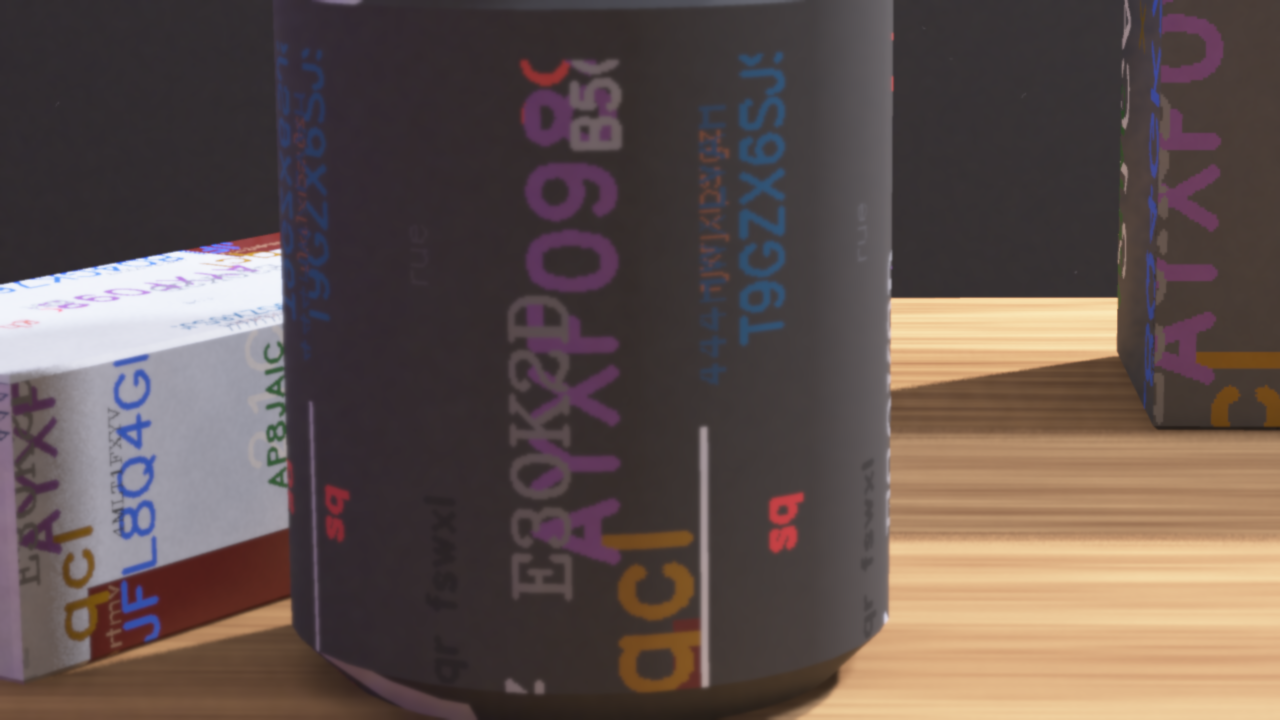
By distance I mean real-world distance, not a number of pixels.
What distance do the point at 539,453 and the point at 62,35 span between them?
0.604m

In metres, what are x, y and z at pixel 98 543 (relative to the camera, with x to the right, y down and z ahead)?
(-0.065, 0.022, 0.381)

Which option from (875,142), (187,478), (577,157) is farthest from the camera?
(187,478)

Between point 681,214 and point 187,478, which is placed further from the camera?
point 187,478

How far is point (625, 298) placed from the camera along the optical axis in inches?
13.37

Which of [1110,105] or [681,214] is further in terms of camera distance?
[1110,105]

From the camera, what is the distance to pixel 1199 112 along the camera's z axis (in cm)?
49.8

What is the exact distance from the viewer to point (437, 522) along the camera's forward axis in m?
0.348

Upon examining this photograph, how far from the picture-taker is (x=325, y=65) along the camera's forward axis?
0.348 meters

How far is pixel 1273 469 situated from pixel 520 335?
178 mm

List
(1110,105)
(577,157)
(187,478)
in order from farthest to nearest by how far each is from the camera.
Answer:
(1110,105), (187,478), (577,157)

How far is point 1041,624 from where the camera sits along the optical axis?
39.6 cm

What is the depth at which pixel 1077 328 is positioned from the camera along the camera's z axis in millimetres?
598

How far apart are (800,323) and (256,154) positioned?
0.592m

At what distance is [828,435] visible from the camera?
355mm

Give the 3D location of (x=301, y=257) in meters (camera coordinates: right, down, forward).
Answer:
(-0.038, -0.012, 0.358)

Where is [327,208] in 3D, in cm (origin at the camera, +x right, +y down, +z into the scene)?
(-3.5, -1.7, 35.1)

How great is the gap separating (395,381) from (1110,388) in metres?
0.222

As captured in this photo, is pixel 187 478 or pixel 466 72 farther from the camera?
pixel 187 478

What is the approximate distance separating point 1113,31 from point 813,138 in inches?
23.17

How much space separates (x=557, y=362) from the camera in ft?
1.118

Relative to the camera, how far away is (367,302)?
34.8cm

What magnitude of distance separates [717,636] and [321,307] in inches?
2.26
